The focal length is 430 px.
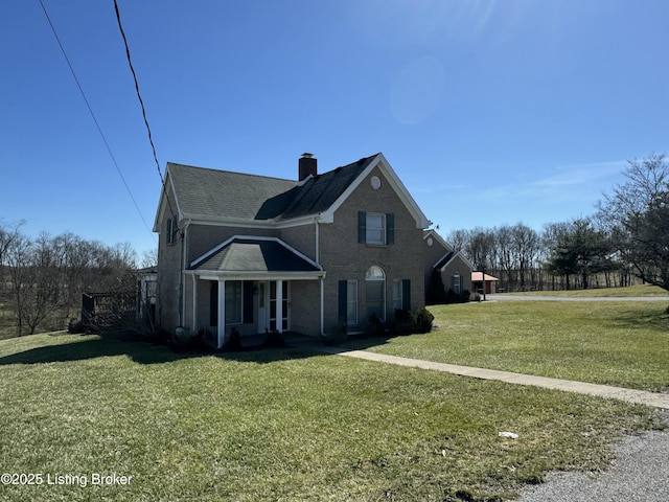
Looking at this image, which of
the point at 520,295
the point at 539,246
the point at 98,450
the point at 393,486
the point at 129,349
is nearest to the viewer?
the point at 393,486

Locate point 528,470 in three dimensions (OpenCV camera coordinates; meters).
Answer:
(2.23, 2.52, 4.92)

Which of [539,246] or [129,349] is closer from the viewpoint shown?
[129,349]

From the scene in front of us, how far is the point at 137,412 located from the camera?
7.56m

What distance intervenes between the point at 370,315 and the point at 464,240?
62.7 m

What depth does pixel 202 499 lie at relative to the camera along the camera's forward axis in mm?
4410

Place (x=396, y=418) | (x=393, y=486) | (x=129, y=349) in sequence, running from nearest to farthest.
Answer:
1. (x=393, y=486)
2. (x=396, y=418)
3. (x=129, y=349)

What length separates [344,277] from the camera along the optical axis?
18.1m

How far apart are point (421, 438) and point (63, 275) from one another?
46.5 metres

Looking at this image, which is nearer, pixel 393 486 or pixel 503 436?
pixel 393 486

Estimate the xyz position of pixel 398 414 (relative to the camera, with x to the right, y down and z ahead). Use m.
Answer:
(1.07, 2.73, 7.14)

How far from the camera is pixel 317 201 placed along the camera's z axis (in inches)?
755

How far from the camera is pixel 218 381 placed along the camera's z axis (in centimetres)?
995

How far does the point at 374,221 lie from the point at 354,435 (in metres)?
14.1

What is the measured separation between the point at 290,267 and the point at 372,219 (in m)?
4.85

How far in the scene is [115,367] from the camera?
1215 centimetres

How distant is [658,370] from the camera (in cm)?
998

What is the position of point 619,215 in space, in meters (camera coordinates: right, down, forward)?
(17.15, -2.11, 25.77)

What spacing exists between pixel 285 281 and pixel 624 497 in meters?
15.8

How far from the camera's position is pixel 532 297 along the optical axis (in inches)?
1620

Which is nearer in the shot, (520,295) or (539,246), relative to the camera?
(520,295)

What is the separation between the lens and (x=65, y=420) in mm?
7234

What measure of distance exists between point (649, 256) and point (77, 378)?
88.5 feet
